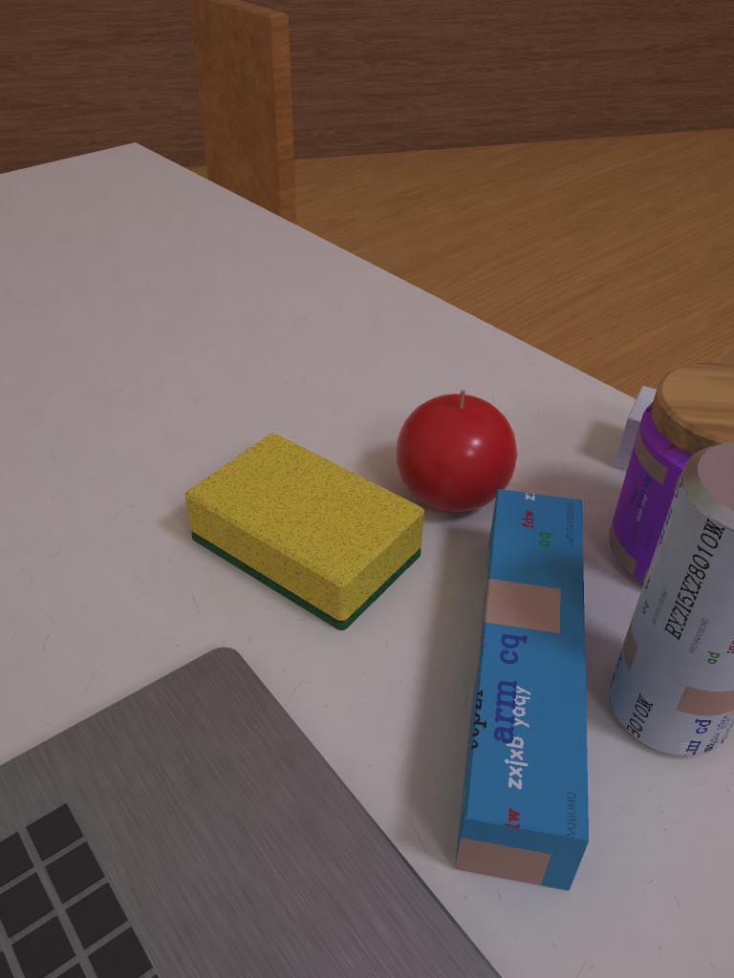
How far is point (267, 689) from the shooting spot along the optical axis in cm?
36.5

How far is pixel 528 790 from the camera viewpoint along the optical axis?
298 millimetres

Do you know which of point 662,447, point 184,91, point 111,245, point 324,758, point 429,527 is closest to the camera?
point 324,758

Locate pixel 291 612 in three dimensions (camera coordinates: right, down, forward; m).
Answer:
(-0.038, 0.062, 0.413)

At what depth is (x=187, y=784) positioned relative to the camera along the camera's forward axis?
1.078ft

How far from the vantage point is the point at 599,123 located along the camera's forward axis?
333.1 centimetres

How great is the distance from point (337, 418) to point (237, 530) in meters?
0.148

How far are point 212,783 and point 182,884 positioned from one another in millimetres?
40

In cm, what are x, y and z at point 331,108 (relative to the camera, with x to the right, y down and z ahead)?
(-13.1, -139.4, 303.4)

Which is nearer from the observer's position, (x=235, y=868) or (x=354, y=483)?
(x=235, y=868)

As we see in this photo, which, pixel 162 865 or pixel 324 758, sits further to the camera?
pixel 324 758

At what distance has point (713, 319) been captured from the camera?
2237 millimetres

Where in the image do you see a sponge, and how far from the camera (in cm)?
(306,528), 40.9 cm

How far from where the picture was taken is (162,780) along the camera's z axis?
33.0 cm

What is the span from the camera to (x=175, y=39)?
276.8 centimetres

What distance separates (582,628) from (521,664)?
1.37 inches

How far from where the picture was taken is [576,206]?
2.816 meters

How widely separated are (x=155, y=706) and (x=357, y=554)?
11.4 cm
